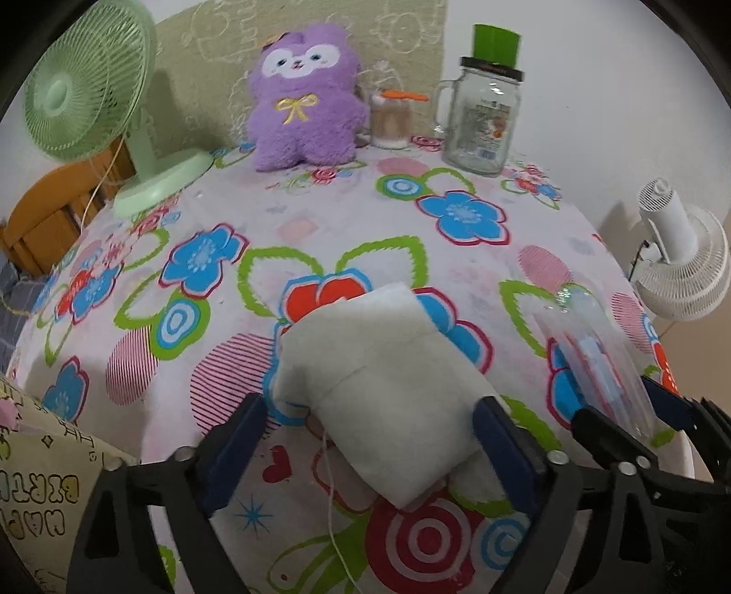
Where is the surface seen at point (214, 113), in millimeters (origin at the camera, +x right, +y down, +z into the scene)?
(-244, -327, 307)

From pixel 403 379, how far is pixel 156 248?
242 millimetres

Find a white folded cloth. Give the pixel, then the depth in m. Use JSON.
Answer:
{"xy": [388, 384], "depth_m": 0.108}

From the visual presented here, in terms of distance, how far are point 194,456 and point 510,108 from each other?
369 mm

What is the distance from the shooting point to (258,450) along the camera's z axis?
0.110 meters

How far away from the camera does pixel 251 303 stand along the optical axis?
0.160 metres

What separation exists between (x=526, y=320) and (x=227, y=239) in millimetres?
224

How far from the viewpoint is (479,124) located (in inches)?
9.06

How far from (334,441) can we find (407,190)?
0.224 m

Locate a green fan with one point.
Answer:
(87, 87)

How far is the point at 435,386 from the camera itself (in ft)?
0.361

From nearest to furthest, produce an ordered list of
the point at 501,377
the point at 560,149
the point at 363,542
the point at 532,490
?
the point at 532,490
the point at 363,542
the point at 501,377
the point at 560,149

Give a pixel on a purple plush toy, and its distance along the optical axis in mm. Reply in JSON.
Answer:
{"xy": [304, 105], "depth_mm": 226}

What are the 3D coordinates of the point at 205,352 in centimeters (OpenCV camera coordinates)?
(-9.2, 1.9, 13.9)

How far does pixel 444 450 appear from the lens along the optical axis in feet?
0.322

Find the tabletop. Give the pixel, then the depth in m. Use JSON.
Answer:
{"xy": [320, 214], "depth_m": 0.216}

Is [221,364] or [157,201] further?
[157,201]

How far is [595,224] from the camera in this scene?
46.0cm

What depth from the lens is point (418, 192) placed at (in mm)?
242

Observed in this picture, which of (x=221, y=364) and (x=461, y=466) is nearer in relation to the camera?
(x=461, y=466)

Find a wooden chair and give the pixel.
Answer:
(41, 219)

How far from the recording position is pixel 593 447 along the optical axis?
8.7 cm

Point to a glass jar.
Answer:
[484, 123]
